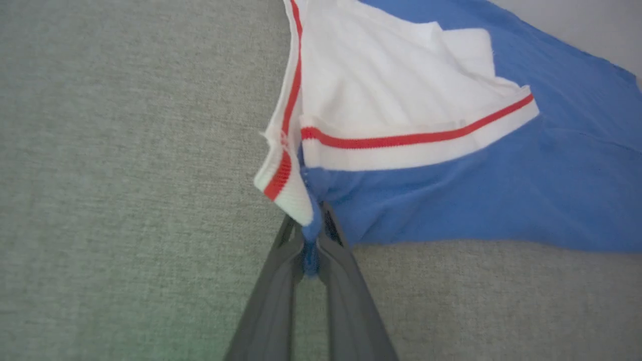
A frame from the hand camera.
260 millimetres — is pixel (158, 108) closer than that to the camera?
Yes.

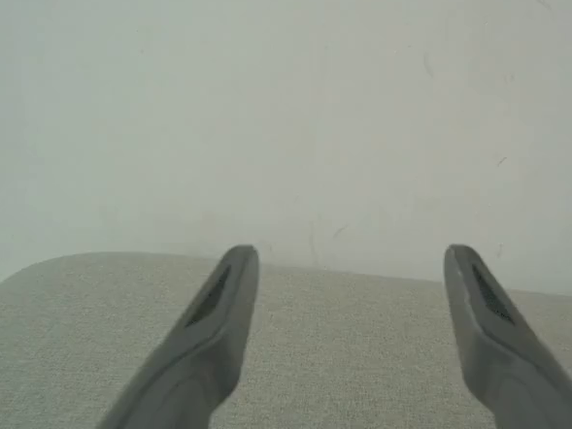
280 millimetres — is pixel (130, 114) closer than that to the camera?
No.

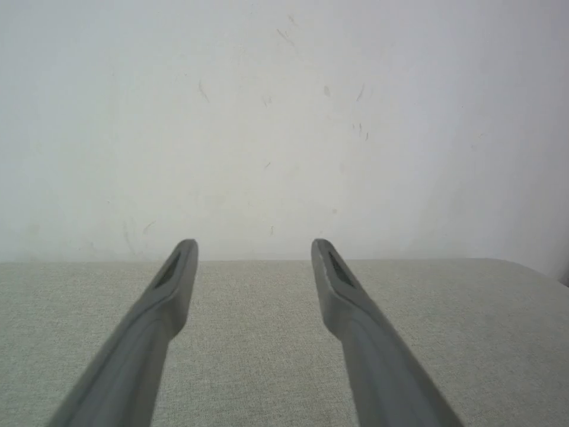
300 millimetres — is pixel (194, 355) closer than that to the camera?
Yes.

